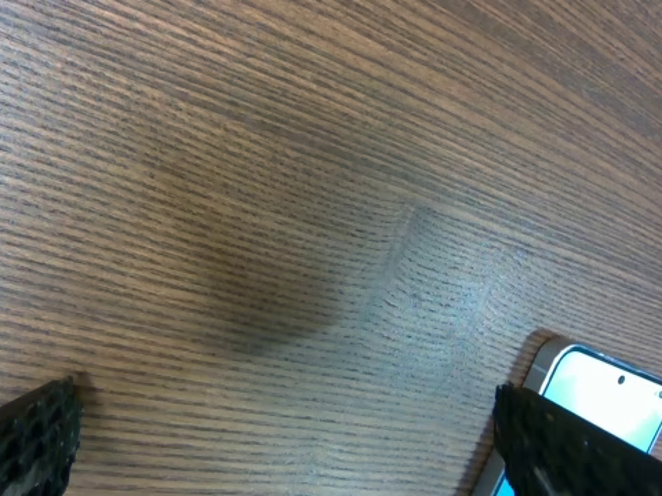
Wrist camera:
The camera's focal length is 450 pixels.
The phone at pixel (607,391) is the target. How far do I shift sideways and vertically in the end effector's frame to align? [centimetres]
11.1 cm right and 4.2 cm down
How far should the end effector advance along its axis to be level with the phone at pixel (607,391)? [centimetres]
About 4.8 cm
